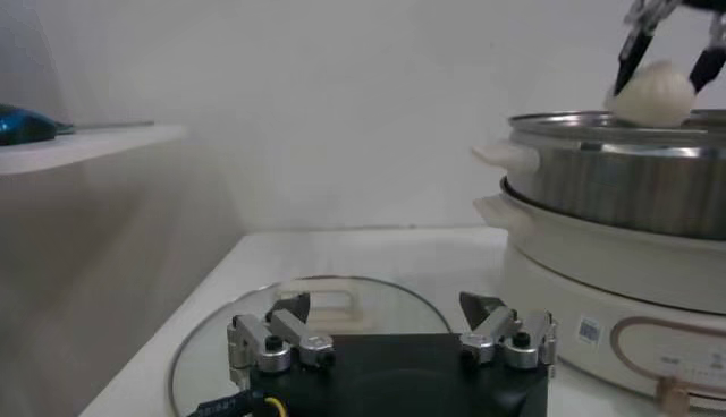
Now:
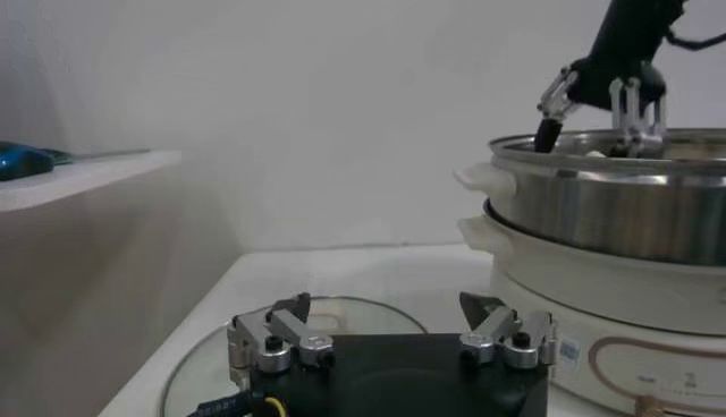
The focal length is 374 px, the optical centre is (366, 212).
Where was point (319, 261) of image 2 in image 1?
[324, 241]
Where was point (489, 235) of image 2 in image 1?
[507, 212]
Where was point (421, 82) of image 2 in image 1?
[433, 59]
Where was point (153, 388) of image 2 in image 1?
[159, 362]
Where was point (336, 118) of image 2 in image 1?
[344, 95]
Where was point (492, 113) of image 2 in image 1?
[505, 93]
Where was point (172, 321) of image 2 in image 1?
[175, 300]
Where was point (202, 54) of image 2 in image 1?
[207, 26]
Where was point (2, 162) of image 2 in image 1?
[3, 126]
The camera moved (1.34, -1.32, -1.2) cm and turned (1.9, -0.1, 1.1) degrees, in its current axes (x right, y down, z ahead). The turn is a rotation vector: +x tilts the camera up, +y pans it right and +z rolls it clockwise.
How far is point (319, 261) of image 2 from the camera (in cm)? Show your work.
Match in image 1: (324, 241)
Lens distortion: small
Corrected for the turn = (324, 241) rotated by (-1.9, 0.1, -1.1) degrees = (325, 254)
Parallax in y = 254 - 261 = -7 px, too small to triangulate
Estimated depth ≈ 67.5 cm
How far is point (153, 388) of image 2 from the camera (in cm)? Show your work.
Match in image 1: (159, 362)
Lens distortion: small
Corrected for the turn = (159, 362) rotated by (-1.9, 0.1, -1.1) degrees = (160, 380)
Parallax in y = 380 - 388 = -8 px, too small to triangulate
Estimated depth ≈ 37.9 cm
